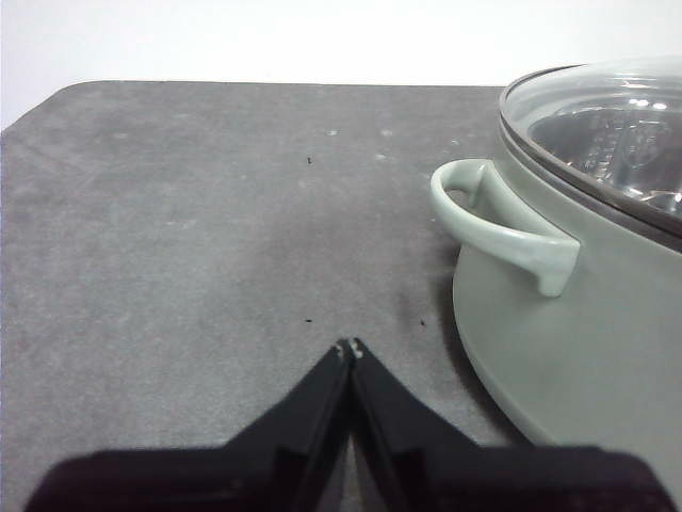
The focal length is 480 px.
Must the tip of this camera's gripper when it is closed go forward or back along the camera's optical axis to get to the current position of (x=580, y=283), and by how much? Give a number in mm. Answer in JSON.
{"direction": "forward", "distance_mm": 39}

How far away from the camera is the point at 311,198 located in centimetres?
44.2

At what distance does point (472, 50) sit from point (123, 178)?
554 mm

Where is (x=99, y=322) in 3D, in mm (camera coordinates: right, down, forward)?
(-155, 41, 303)

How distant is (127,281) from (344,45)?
1.752 ft

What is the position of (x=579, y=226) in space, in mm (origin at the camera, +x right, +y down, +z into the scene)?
(79, -10, 166)

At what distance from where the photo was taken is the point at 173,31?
2.276ft

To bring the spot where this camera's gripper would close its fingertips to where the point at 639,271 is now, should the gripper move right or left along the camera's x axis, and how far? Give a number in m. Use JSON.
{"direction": "right", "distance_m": 0.091}

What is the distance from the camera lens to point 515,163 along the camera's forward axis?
0.644 feet

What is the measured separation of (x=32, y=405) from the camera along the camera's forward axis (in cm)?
25.2

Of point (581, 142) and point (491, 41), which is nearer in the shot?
point (581, 142)

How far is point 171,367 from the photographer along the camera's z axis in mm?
277

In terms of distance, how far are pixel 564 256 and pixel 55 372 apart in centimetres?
26.6

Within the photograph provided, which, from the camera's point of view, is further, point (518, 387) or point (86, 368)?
point (86, 368)

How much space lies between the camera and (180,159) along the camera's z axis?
0.501m

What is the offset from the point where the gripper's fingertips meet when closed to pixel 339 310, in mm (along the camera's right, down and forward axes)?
(-6, 9, 188)

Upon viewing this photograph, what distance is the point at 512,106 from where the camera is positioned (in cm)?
24.2

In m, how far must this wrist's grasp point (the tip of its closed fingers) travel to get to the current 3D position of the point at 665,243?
0.099

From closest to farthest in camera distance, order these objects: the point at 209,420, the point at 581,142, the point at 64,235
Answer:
1. the point at 209,420
2. the point at 581,142
3. the point at 64,235

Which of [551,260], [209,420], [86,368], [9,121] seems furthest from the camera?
[9,121]

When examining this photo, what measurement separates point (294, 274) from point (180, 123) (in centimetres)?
33.5

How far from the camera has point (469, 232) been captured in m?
0.175

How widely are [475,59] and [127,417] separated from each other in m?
0.713

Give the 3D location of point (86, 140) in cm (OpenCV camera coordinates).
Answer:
(-28.7, -12.7, 53.2)

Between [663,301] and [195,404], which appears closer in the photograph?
[663,301]

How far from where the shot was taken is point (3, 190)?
434 mm

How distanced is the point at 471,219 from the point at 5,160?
0.502 meters
